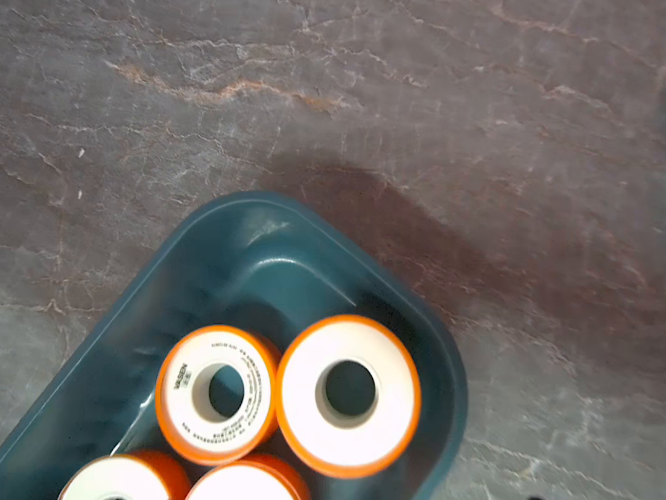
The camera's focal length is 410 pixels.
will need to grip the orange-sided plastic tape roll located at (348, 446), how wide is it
About 2.7 inches

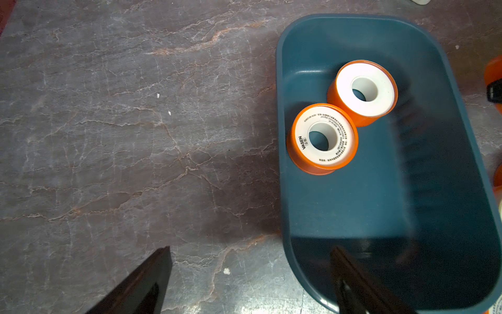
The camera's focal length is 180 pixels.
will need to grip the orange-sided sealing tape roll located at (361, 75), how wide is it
About 2.7 inches

